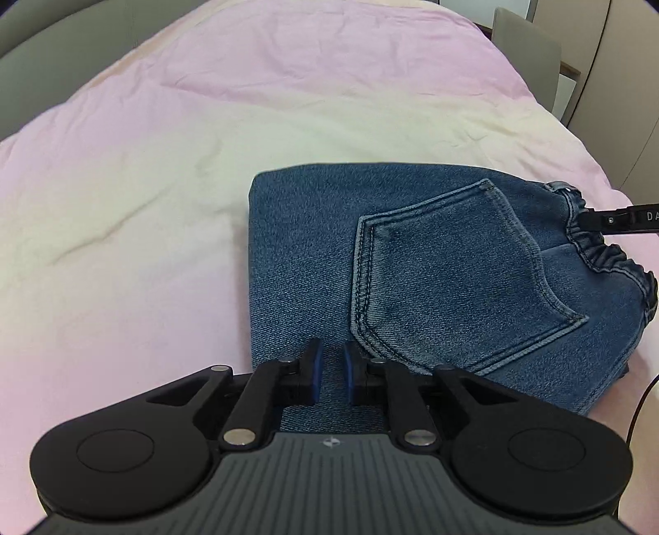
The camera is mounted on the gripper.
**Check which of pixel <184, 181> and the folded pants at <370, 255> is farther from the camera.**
pixel <184, 181>

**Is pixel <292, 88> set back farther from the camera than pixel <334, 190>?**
Yes.

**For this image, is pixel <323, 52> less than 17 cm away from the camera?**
No.

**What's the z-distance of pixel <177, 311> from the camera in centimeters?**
18.5

